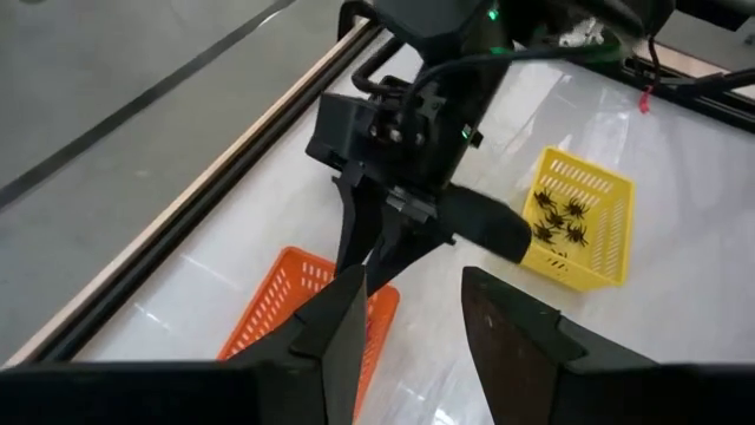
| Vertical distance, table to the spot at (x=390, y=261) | 133 millimeters |
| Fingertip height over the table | 271 millimeters |
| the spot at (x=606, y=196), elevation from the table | 28 millimeters |
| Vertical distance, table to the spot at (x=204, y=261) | 0 millimeters |
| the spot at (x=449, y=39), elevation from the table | 264 millimeters |
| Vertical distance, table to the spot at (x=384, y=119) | 222 millimeters |
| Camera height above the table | 371 millimeters |
